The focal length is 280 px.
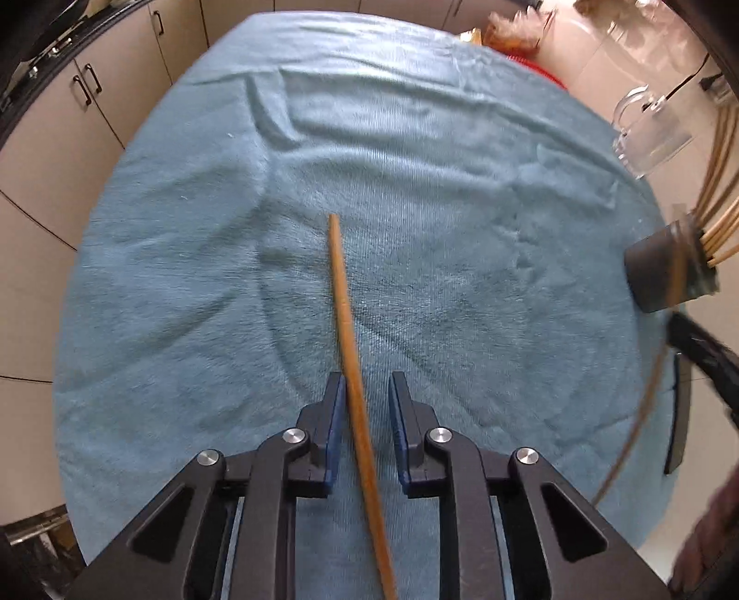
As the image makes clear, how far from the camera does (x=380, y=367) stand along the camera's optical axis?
0.136m

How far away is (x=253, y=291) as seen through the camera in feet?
0.439

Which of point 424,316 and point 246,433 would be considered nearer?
point 246,433

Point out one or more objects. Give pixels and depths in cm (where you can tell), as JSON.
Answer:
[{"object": "clear glass mug", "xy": [646, 134]}, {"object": "wooden chopstick", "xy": [347, 314], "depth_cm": 13.7}, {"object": "blue towel", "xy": [231, 231], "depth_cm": 13.9}]

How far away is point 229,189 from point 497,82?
32.1 cm

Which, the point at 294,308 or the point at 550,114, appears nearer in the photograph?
the point at 294,308

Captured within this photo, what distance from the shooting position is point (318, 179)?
0.508 ft

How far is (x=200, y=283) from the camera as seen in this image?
0.129m

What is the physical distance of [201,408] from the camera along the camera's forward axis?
0.115 meters

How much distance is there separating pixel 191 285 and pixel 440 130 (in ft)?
0.662

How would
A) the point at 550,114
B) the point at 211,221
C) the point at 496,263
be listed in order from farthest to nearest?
the point at 550,114 → the point at 496,263 → the point at 211,221

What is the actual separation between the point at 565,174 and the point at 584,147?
0.102 meters

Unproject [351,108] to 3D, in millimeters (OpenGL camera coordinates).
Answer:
(-12, 150, -175)

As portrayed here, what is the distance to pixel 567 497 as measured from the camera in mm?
45

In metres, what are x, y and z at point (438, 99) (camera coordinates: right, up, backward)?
(0.062, 0.184, -0.196)

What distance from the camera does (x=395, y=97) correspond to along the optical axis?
0.613 feet

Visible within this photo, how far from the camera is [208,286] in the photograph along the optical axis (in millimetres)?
130

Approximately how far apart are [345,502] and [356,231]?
142 mm
